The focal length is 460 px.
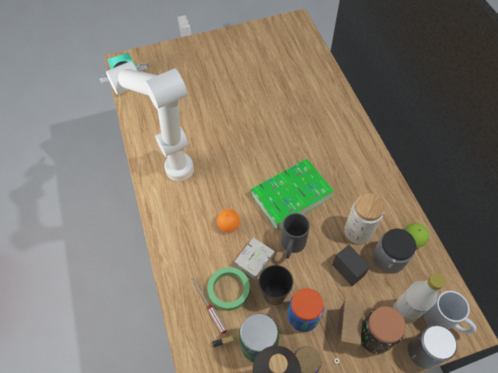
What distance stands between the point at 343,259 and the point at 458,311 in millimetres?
285

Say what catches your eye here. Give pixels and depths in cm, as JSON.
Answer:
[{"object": "can", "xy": [432, 346], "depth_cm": 95.7}, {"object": "box", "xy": [350, 265], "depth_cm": 109.1}]

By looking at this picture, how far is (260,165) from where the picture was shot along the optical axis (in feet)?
4.340

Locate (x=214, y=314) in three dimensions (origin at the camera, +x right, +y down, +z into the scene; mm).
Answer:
(-83, 307, 1095)

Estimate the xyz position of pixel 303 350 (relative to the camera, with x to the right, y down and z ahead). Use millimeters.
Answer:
(114, 347, 963)

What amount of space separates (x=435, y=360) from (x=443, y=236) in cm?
57.8

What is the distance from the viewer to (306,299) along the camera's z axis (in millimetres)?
1009

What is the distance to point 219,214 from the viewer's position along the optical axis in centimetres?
119.8

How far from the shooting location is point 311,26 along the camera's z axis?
1611 millimetres

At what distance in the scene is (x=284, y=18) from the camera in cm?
163.6

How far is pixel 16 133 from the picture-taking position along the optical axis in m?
2.332

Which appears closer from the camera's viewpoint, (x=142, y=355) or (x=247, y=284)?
(x=247, y=284)

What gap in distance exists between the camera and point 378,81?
1578 millimetres

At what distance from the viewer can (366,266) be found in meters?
1.089

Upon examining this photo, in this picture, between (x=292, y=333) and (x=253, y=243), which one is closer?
(x=292, y=333)

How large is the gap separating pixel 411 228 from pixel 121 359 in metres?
1.230

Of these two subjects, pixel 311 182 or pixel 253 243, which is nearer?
pixel 253 243

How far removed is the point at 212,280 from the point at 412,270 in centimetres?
50.3
